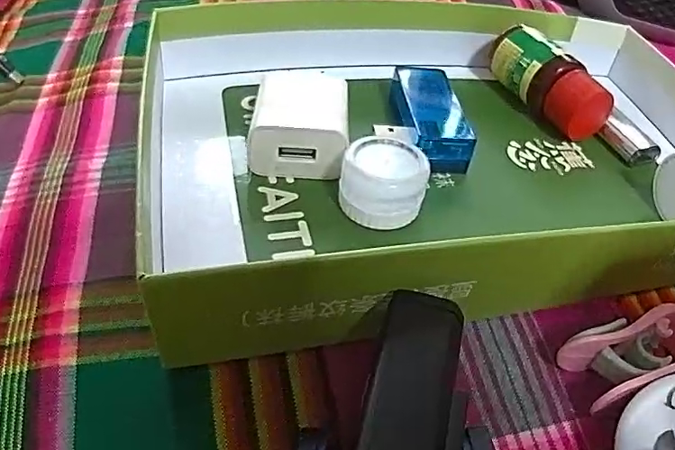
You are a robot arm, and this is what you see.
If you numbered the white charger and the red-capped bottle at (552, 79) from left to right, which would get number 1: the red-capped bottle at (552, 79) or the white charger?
the white charger
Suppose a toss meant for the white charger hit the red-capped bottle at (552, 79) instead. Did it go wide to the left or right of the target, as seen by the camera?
right
